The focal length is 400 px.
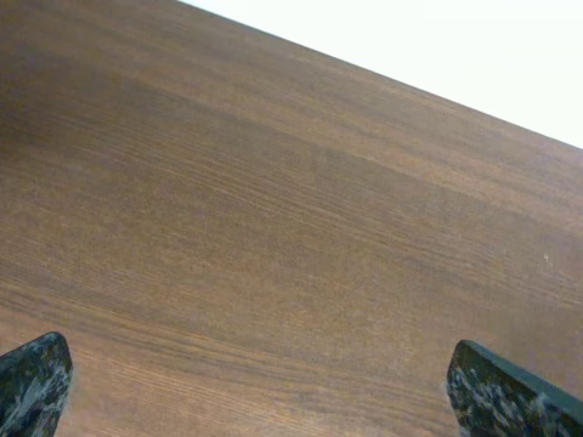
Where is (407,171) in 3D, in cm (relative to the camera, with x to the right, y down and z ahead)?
(13.7, -5.6, 47.7)

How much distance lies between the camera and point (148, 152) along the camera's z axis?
1.313 feet

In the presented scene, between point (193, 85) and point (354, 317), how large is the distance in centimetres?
31.1

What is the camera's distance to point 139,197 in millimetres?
377

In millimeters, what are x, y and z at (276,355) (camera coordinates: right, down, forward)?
(-14, 121, 350)

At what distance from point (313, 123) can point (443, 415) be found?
333mm

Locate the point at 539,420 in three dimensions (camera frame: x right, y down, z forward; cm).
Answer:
(4.2, 3.5, 6.9)

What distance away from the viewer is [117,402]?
301mm

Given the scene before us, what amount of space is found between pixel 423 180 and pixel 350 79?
163 mm

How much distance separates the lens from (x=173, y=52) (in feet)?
1.52

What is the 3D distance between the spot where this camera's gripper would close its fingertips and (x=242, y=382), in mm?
263

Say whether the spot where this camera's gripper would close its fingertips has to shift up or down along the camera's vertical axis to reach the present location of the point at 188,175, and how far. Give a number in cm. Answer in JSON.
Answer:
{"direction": "up", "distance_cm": 7.8}

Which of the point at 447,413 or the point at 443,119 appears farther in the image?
the point at 443,119

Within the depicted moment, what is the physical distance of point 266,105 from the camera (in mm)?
466

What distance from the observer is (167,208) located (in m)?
0.38

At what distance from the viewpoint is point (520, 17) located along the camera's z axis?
43.9 cm

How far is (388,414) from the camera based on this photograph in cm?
35.4

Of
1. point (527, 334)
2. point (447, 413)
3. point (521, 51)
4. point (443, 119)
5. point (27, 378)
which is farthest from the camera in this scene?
point (443, 119)

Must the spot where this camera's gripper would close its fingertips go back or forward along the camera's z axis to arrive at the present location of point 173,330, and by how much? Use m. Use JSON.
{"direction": "forward", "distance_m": 0.240}

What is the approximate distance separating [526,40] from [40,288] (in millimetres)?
562

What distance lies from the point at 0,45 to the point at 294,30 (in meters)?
0.34

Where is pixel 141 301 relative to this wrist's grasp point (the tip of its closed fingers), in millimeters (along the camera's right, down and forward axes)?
(-125, 39, 243)

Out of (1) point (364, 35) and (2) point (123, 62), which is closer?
(2) point (123, 62)

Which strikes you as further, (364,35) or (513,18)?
(364,35)

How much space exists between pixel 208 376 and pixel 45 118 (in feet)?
0.99

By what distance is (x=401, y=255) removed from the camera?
0.43 metres

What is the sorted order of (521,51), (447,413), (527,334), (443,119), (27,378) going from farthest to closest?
(443,119)
(521,51)
(527,334)
(447,413)
(27,378)
